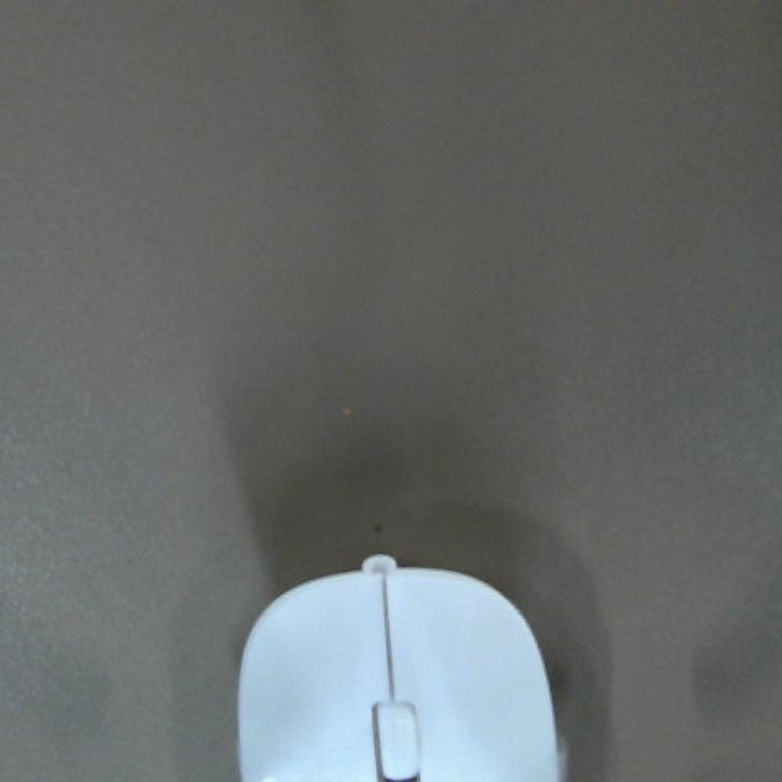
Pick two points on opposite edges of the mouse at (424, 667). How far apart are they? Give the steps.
Physical size ≈ 4.8 cm
Edges: (241, 667), (543, 667)
Apparent size = 543 - 241 = 302 px
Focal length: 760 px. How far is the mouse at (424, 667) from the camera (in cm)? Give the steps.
Depth = focal length * physical size / apparent size = 760 * 4.8 / 302 = 12.1 cm
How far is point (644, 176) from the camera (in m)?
0.13
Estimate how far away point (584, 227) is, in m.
0.13
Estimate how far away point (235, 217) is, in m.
0.13
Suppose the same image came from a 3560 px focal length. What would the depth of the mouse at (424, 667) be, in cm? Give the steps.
Depth = focal length * physical size / apparent size = 3560 * 4.8 / 302 = 56.6 cm
